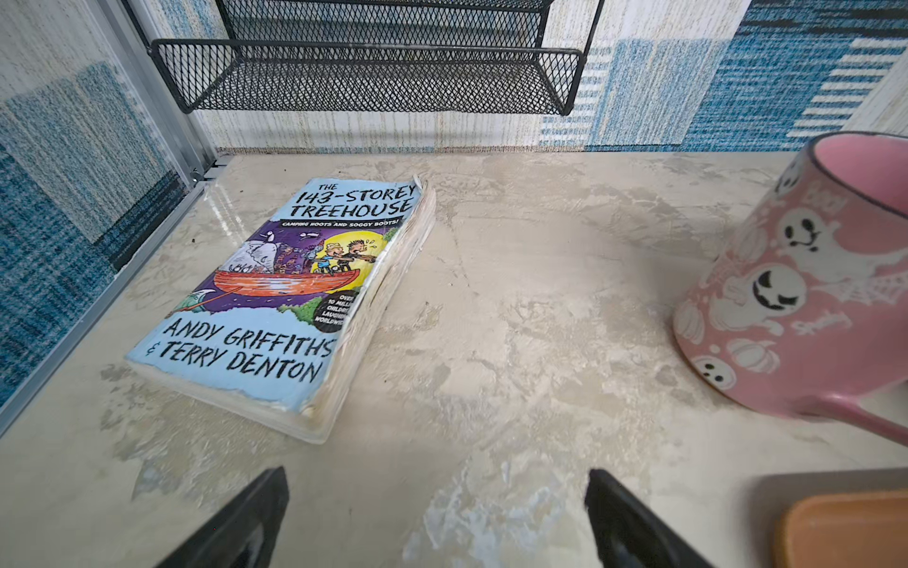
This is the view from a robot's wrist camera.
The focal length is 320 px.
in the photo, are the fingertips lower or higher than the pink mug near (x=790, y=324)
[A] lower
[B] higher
A
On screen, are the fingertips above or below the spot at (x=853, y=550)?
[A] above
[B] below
A
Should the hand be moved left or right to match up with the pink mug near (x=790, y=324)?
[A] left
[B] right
B
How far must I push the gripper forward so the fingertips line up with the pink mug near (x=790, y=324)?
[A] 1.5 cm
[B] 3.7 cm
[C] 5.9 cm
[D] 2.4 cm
C
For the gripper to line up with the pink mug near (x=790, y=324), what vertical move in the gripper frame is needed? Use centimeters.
Up: 0.2 cm
